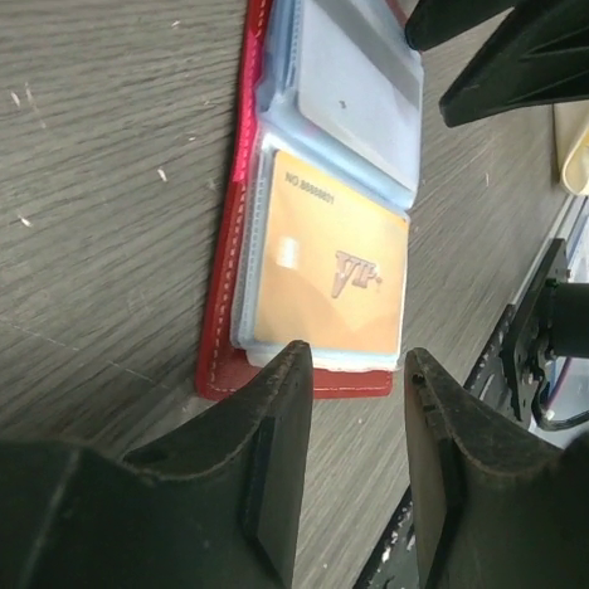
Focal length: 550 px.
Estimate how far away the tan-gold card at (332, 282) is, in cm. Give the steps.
Actual span ≈ 5.4 cm
Opposite edges: (325, 348), (344, 184)
Span in the image = √((344 - 325)² + (348 - 184)²) = 165 px
Depth = focal length × actual span / span in the image = 550 × 5.4 / 165 = 18.0 cm
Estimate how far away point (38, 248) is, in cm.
10.4
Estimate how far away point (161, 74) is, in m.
0.127
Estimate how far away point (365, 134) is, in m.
0.186
